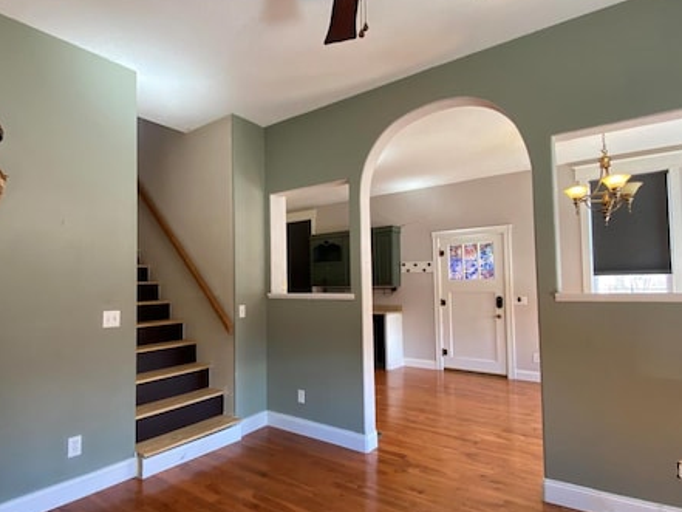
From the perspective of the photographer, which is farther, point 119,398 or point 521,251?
point 521,251

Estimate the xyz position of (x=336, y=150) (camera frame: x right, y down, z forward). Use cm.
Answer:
(-7, -90, 340)

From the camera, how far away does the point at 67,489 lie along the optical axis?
2.19 meters

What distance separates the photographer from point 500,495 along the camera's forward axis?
2.44m

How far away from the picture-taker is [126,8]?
215 cm

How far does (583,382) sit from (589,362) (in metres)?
0.12

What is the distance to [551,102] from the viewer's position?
2540 millimetres

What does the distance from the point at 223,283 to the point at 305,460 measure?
1.65 m

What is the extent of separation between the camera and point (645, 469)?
7.20ft

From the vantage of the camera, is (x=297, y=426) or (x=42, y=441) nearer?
(x=42, y=441)

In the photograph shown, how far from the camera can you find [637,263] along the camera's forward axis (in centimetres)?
481

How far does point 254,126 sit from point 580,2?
8.53 ft

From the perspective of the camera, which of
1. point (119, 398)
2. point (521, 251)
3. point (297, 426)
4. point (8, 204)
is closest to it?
point (8, 204)

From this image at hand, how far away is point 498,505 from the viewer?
234 cm

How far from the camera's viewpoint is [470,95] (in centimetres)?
281

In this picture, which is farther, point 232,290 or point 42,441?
point 232,290

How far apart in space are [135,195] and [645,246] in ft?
17.7

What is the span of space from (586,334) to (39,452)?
3.31 m

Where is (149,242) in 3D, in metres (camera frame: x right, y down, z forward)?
(-2.21, -0.15, 4.23)

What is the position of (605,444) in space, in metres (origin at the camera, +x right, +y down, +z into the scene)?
(1.48, 1.08, 2.28)

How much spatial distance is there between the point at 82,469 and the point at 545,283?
3.16 metres

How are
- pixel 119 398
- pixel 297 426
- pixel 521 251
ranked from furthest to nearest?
pixel 521 251, pixel 297 426, pixel 119 398

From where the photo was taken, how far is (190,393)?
3.31m
